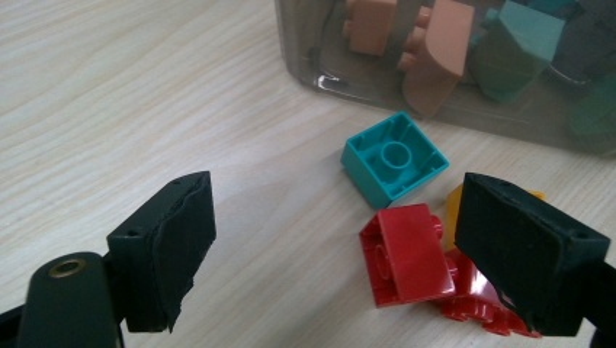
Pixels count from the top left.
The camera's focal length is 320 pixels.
[INFO] measured depth of the spot at [55, 139]: 15.3cm.
[INFO] viewer distance to the spot at [295, 118]: 16.5cm.
[INFO] the spot at [445, 184] or the spot at [549, 251] farther away: The spot at [445, 184].
